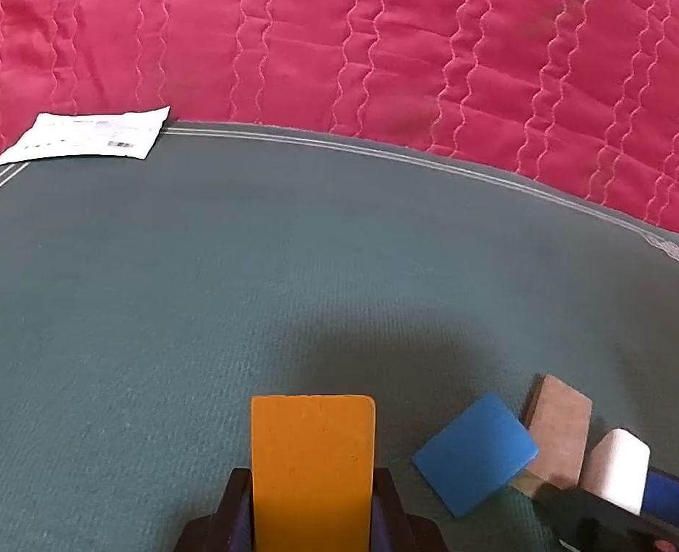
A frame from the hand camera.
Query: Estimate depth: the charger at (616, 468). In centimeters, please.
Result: roughly 13.0cm
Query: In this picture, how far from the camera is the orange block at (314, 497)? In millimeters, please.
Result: roughly 98mm
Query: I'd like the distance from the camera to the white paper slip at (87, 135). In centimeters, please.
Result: roughly 34.4cm
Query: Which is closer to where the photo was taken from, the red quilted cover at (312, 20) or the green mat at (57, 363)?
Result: the green mat
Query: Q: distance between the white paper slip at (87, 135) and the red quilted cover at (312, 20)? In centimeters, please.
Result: roughly 22.8cm
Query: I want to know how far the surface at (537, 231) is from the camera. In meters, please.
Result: roughly 0.350m
